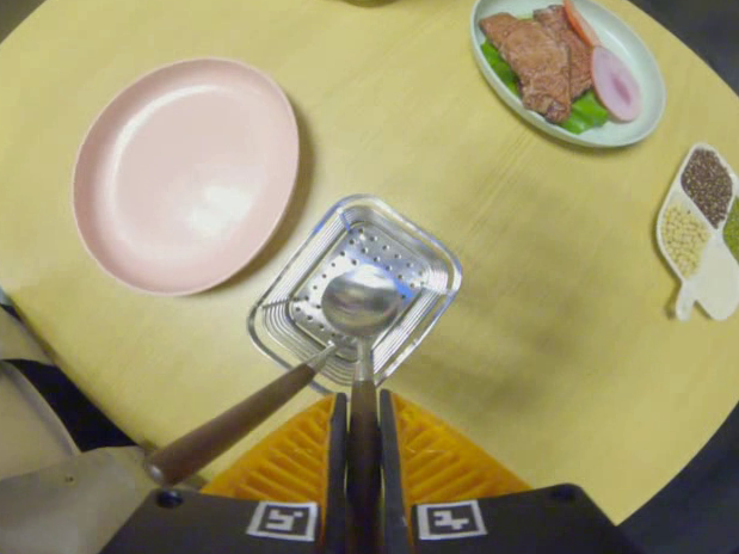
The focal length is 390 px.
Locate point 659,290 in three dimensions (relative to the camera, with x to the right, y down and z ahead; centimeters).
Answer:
(25.6, 2.0, 27.7)

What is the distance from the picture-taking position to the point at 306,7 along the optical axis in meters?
0.285

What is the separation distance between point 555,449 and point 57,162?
1.891 ft

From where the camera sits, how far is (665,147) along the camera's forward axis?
275 mm

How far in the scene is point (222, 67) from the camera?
0.257 meters

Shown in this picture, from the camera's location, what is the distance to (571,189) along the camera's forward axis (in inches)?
11.06

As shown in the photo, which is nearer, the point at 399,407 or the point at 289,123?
the point at 399,407

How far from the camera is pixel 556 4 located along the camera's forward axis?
0.252m

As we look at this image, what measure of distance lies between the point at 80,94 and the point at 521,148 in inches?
17.78

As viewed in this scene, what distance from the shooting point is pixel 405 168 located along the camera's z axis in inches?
11.33

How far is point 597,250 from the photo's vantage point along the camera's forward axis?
0.281 m

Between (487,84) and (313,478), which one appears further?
(487,84)

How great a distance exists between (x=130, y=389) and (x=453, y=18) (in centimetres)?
49.4

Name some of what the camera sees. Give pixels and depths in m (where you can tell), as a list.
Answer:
- spoon (359, 300)
- wire cutlery holder (426, 254)
- brown handle (233, 428)
- pink plate (185, 171): 0.285 m

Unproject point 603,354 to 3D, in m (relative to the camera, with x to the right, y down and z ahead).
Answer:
(0.196, 0.079, 0.283)

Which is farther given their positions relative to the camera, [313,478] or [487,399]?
[487,399]

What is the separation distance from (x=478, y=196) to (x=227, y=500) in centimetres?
27.6

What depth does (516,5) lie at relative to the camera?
10.40 inches
